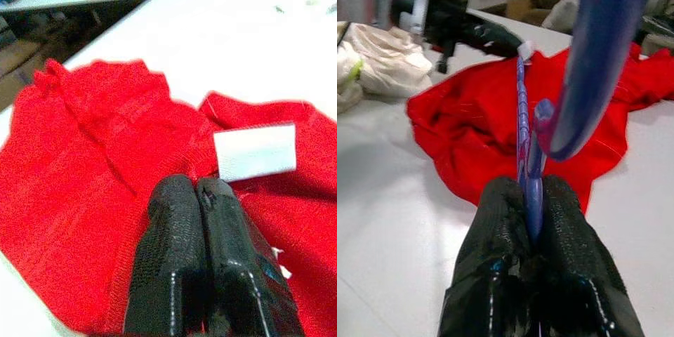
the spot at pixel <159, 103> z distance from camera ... 242 mm
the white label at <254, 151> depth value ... 97 mm
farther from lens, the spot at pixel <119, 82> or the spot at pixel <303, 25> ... The spot at pixel <303, 25>
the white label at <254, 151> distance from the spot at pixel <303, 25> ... 319 mm
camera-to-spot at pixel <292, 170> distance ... 104 mm
